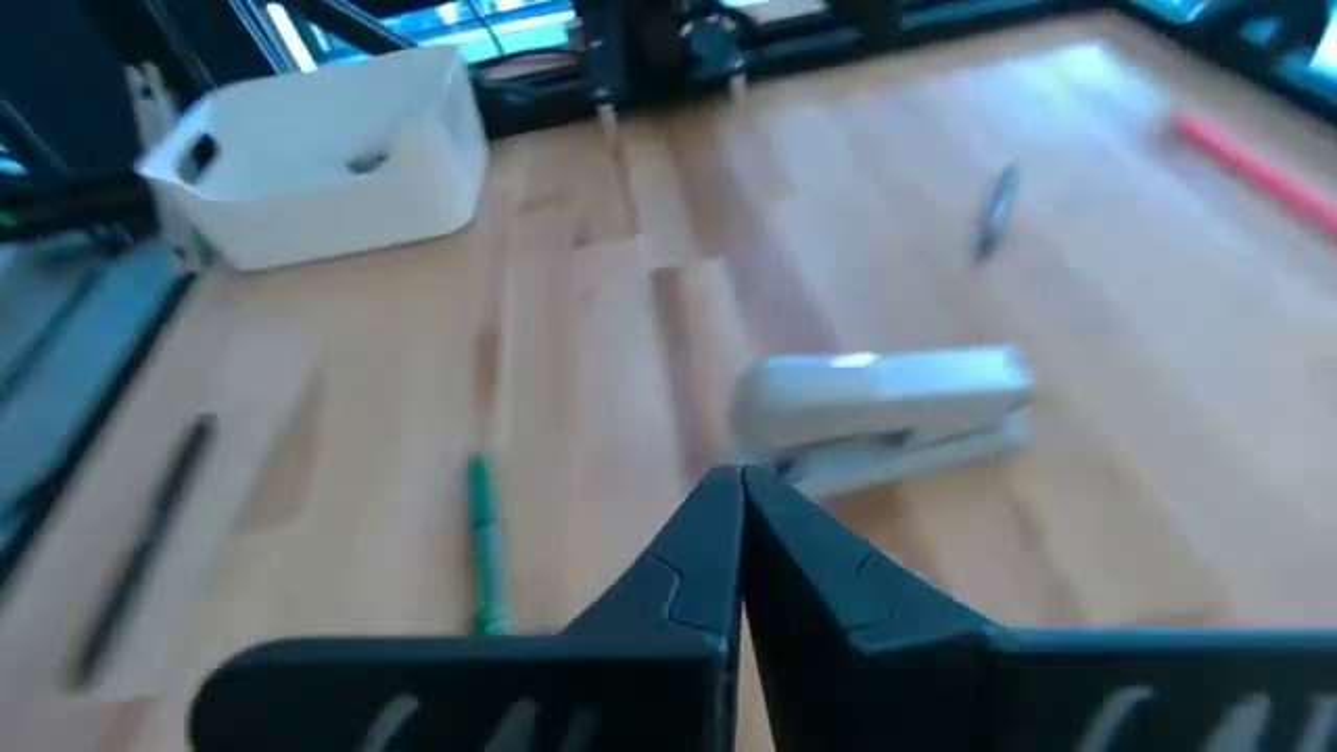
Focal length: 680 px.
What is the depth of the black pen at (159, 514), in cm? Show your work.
Real span: about 13.8 cm
Edges: (79, 683), (208, 413)
Apparent span = sqrt((208 - 79)^2 + (683 - 413)^2) = 299 px
Distance = focal length * real span / apparent span = 680 * 13.8 / 299 = 31.4 cm
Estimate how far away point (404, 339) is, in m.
0.394
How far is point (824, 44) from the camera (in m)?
0.550
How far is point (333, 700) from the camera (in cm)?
3.6
